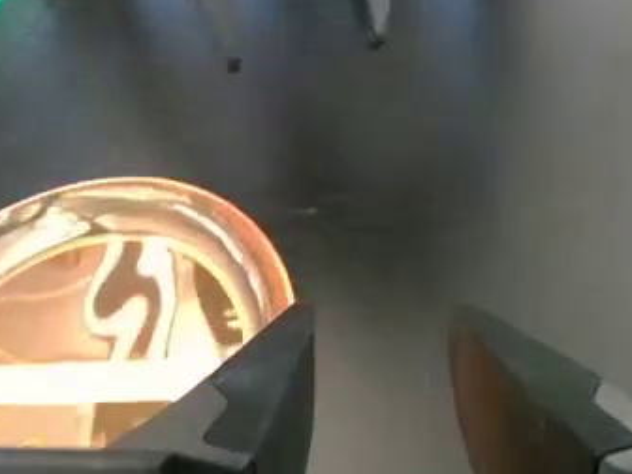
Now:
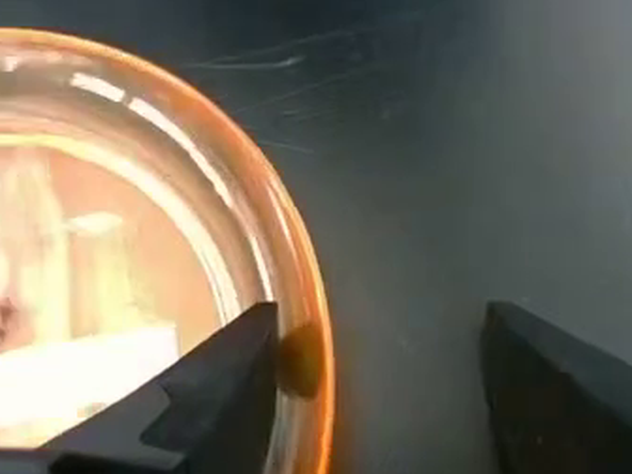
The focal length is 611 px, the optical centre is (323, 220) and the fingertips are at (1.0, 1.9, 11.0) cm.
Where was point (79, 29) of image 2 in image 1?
[179, 177]
